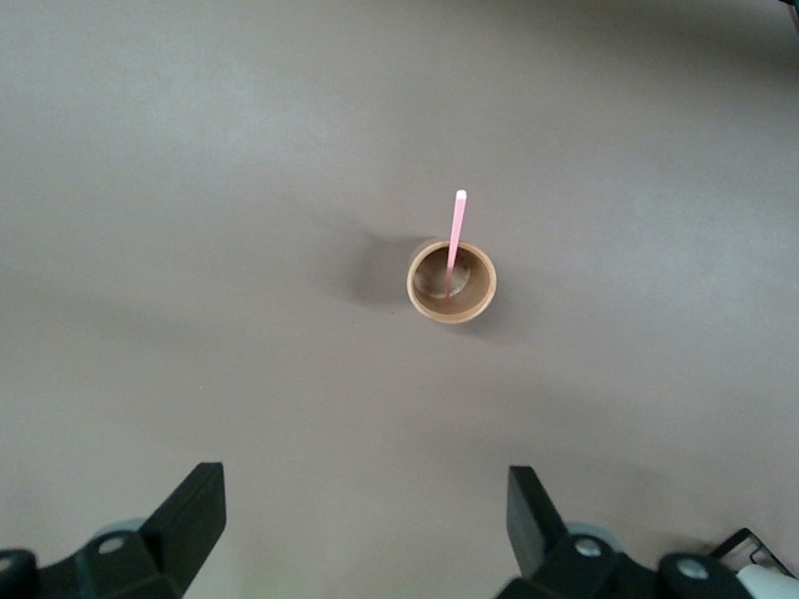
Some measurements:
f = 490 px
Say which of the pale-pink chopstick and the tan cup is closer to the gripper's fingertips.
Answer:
The pale-pink chopstick.
